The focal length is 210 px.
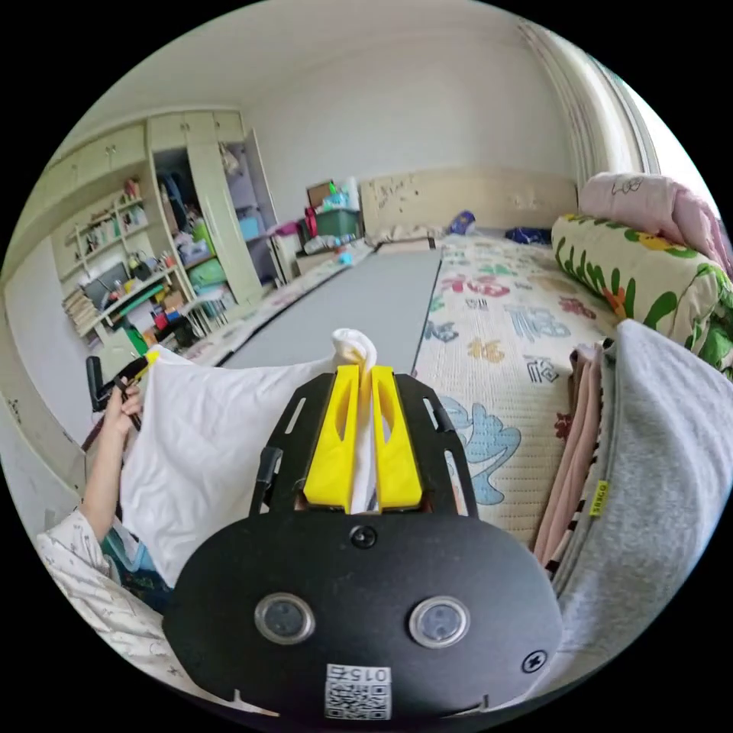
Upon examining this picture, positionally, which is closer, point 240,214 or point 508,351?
point 508,351

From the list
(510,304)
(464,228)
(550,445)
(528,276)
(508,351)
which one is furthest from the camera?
(464,228)

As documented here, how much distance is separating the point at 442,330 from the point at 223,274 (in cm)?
381.2

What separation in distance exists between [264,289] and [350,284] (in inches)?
131.71

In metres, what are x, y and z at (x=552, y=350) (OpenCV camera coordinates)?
(0.479, -0.049, 0.432)

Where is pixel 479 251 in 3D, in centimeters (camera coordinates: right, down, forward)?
(83.3, -87.8, 133.3)

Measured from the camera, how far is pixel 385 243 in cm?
215.7

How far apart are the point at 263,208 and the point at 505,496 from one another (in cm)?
468.1

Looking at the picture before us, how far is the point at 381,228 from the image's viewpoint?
2537 mm

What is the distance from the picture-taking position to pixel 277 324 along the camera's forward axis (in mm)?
824

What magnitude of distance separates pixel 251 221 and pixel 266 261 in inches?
33.22

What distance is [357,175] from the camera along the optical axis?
2318 mm

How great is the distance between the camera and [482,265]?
41.36 inches

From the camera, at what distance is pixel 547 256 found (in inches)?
46.37

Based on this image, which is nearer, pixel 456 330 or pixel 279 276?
pixel 456 330

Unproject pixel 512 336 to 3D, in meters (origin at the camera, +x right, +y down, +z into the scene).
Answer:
(0.400, -0.092, 0.508)

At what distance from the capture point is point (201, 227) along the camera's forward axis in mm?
2326

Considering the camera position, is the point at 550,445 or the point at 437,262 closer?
the point at 550,445

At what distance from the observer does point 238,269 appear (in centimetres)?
308.7

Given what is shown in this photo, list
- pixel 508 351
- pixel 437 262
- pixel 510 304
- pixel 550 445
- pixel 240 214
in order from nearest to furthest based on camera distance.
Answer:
1. pixel 550 445
2. pixel 508 351
3. pixel 510 304
4. pixel 437 262
5. pixel 240 214

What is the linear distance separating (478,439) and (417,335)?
1.112ft

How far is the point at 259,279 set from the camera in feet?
12.124

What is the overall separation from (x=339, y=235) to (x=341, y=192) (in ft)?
2.243
